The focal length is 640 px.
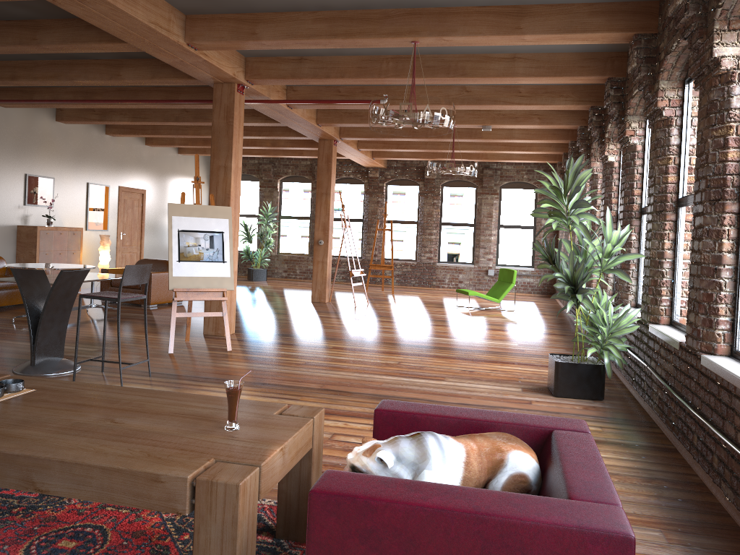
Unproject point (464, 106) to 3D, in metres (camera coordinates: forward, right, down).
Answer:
(8.70, 1.28, -1.92)

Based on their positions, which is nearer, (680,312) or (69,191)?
(680,312)

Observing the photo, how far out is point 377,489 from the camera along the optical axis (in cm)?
181

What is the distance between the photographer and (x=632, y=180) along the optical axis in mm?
6711

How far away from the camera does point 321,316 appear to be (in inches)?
396

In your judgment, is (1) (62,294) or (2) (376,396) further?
(1) (62,294)

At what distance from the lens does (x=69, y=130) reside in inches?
473

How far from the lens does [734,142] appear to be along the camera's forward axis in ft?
12.5

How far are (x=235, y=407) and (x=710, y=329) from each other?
2.98m

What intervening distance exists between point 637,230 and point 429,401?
3103mm

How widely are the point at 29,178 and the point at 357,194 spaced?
26.9 feet

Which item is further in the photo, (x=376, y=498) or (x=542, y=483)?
(x=542, y=483)

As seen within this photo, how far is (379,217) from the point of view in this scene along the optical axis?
1681 cm

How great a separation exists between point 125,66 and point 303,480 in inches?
271

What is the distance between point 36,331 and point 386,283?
38.4ft

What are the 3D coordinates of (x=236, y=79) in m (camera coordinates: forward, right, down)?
(7.55, -1.57, -1.99)

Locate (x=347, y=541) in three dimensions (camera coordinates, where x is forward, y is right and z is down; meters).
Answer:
(1.76, -0.06, 0.81)

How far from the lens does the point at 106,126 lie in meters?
13.1

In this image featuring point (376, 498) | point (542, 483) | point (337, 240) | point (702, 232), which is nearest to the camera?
point (376, 498)

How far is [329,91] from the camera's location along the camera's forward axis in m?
9.01

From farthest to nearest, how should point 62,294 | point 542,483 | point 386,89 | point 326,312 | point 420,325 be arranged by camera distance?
1. point 326,312
2. point 420,325
3. point 386,89
4. point 62,294
5. point 542,483

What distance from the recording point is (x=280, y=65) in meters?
7.62

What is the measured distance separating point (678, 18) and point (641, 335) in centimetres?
272
